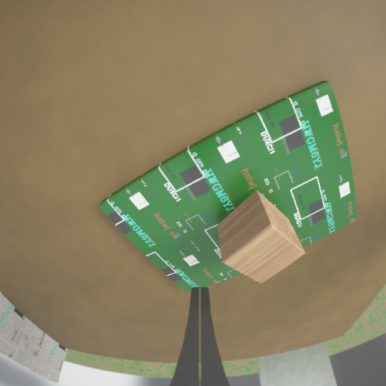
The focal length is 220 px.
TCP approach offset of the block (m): 0.03
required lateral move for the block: right
